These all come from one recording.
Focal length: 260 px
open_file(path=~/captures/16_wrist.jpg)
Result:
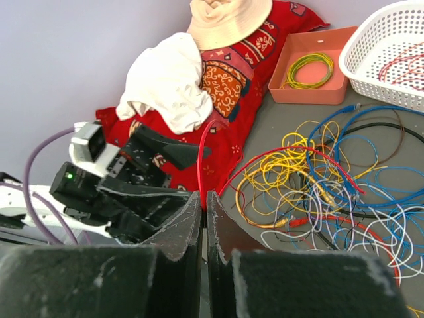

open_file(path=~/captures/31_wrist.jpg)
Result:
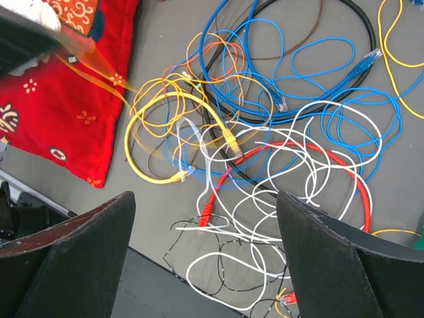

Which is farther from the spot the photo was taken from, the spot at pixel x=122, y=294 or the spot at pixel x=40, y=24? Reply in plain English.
The farther one is the spot at pixel x=122, y=294.
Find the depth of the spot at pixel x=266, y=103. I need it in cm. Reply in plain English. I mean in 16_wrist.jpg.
Looks like 74.3 centimetres.
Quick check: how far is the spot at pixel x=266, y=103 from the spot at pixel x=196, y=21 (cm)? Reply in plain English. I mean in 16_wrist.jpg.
They're about 30.3 centimetres apart.
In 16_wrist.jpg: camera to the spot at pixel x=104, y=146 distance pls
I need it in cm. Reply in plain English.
36.3 centimetres.
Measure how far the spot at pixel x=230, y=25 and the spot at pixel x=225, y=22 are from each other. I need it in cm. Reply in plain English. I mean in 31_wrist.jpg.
Close to 1.3 centimetres.
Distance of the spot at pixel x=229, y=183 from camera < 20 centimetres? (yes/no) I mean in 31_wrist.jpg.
no
